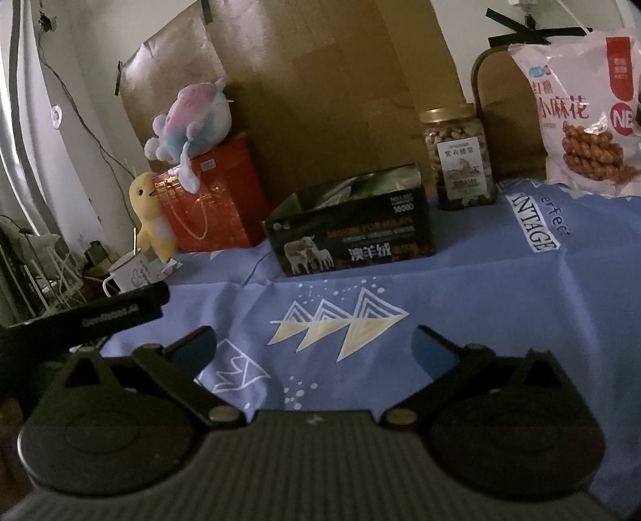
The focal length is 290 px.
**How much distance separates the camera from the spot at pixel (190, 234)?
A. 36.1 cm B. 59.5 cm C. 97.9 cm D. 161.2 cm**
B.

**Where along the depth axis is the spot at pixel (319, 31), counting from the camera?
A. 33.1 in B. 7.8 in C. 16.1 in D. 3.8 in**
C.

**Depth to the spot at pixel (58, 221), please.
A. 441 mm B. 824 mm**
B.

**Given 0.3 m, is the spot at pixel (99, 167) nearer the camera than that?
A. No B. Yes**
A.

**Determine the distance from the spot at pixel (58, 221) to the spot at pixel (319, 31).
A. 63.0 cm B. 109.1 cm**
B.

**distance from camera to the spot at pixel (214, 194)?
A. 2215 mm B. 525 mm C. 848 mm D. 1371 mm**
B.

